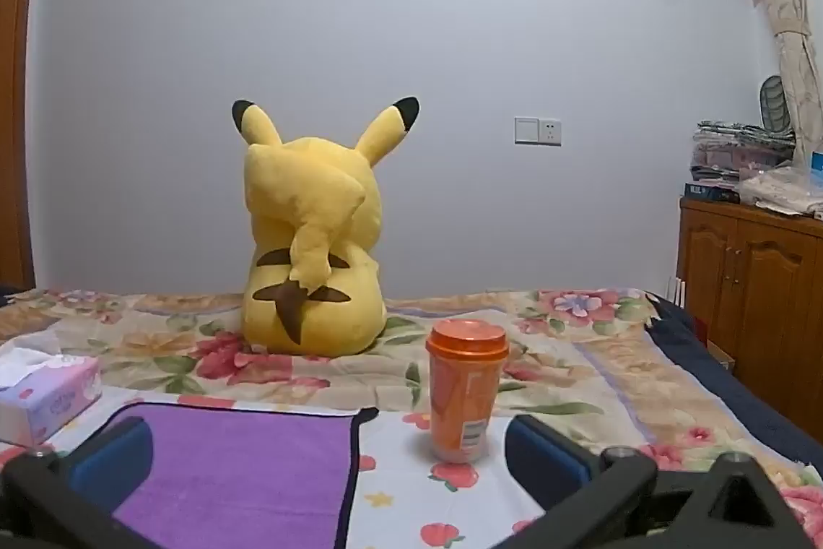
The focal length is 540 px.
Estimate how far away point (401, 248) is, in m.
1.867
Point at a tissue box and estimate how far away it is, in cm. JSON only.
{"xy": [26, 412], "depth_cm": 50.0}
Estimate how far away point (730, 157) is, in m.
1.373
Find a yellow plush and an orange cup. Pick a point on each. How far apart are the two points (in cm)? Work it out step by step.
Yellow plush: at (311, 191), depth ≈ 80.3 cm
Orange cup: at (467, 350), depth ≈ 48.8 cm
Difference across the image ≈ 26.3 cm
Depth difference = 80.3 − 48.8 = 31.5 cm
Distance = √(difference across the image² + depth difference²) = √(26.3² + 31.5²) = 41.0 cm
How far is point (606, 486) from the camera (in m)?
0.073
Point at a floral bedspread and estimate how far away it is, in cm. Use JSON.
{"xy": [583, 367], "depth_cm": 79.1}
